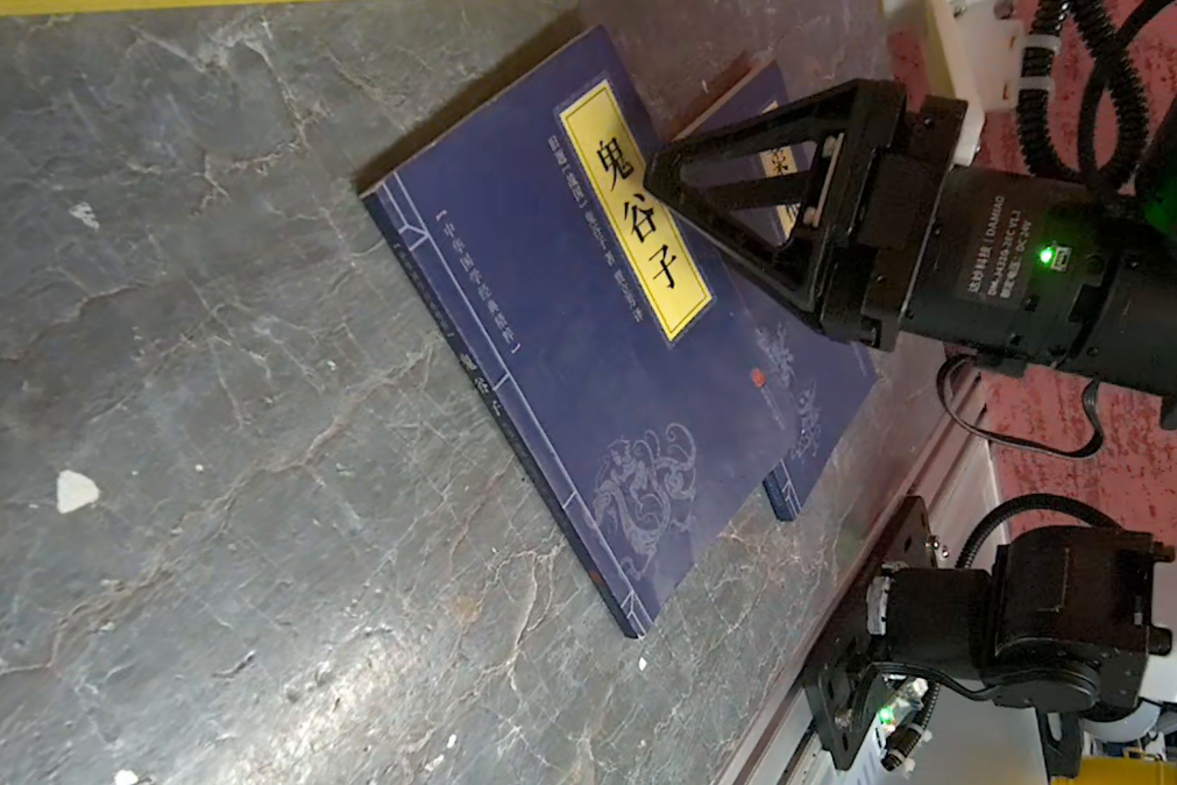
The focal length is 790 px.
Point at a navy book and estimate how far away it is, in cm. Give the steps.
Position in the image: (589, 309)
Opposite edges: (479, 108), (729, 522)
Size in pixels = sqrt((729 - 479)**2 + (522 - 108)**2) = 484 px
True size ~ 18.8 cm
Depth = focal length * true size / size in pixels = 790 * 18.8 / 484 = 30.7 cm
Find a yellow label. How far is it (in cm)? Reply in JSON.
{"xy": [651, 240], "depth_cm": 32.1}
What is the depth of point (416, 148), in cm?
25.4
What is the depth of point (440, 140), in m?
0.250
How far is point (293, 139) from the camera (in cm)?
22.2
